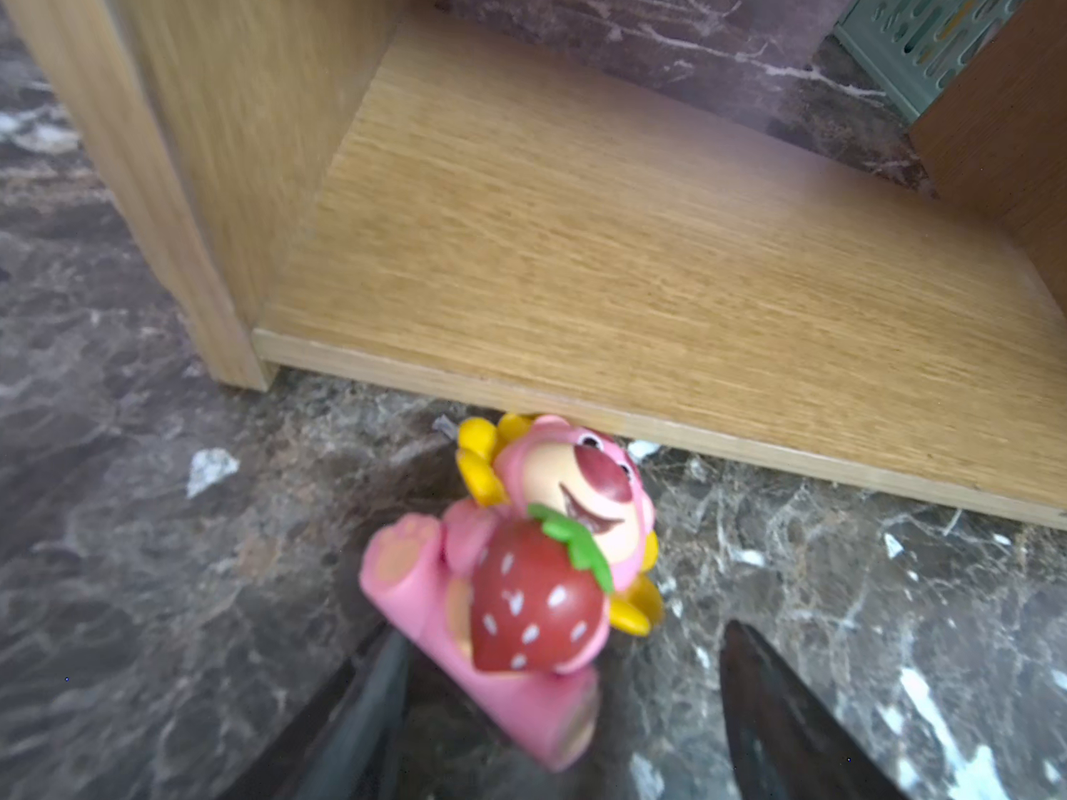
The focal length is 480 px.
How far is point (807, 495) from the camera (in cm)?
15.1
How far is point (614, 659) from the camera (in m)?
0.112
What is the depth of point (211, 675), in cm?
9.0
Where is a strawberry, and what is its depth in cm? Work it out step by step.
Position in the image: (524, 566)
Edges: (473, 587), (614, 589)
Size in pixels = √((614 − 473)² + (589 − 587)²) = 141 px
Actual size ≈ 2.2 cm
Depth = focal length × actual size / size in pixels = 480 × 2.2 / 141 = 7.5 cm
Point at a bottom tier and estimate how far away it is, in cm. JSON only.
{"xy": [634, 249], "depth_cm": 15.1}
